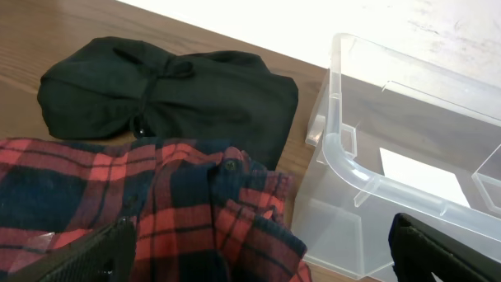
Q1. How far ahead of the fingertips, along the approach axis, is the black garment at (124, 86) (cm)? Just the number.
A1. 22.0

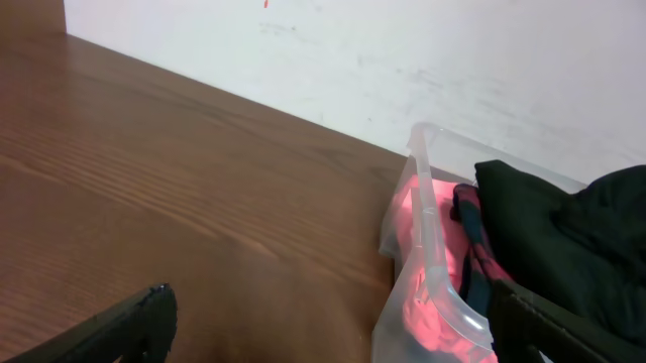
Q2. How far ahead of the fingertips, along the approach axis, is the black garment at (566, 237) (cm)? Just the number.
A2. 14.0

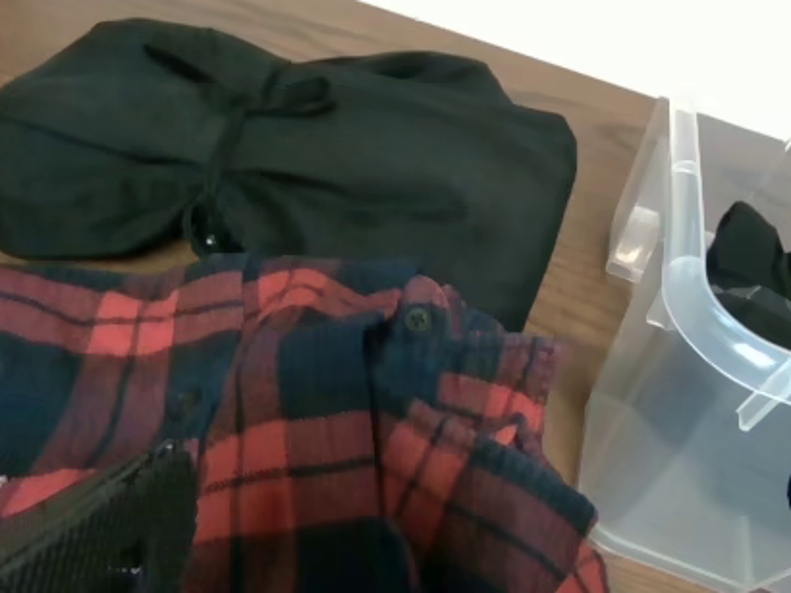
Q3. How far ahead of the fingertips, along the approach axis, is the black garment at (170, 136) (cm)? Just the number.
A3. 22.0

